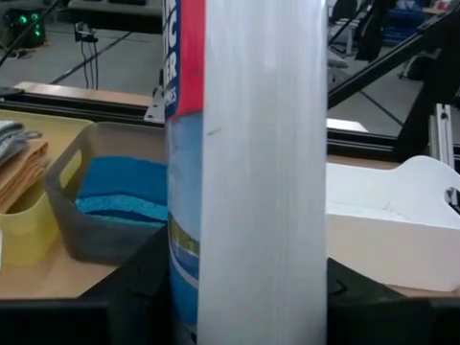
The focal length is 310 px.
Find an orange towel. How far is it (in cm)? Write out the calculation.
Location: (20, 172)
Edge pixels: (1, 166), (24, 190)
Size in the image = √((24 - 1)² + (190 - 166)²) = 33 px
Physical size ≈ 3.2 cm
Depth = focal length × physical size / size in the image = 310 × 3.2 / 33 = 30.1 cm
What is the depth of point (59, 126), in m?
0.39
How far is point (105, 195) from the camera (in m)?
0.26
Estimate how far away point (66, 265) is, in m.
0.28
